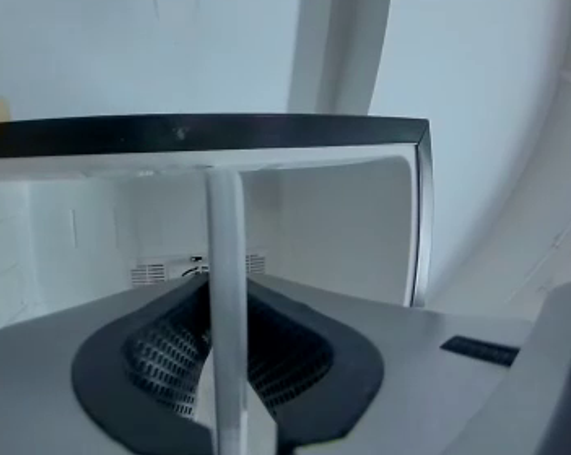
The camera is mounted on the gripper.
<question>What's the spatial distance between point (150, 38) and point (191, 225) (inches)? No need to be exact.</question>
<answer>16</answer>
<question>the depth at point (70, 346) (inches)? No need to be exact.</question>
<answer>2</answer>
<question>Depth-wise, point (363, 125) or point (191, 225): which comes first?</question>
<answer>point (363, 125)</answer>
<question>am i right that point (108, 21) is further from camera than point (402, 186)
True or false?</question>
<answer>true</answer>
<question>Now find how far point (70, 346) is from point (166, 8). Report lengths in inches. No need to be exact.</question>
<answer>23</answer>
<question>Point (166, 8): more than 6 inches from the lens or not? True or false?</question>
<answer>true</answer>
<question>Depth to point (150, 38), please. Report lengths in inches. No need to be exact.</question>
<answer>14</answer>
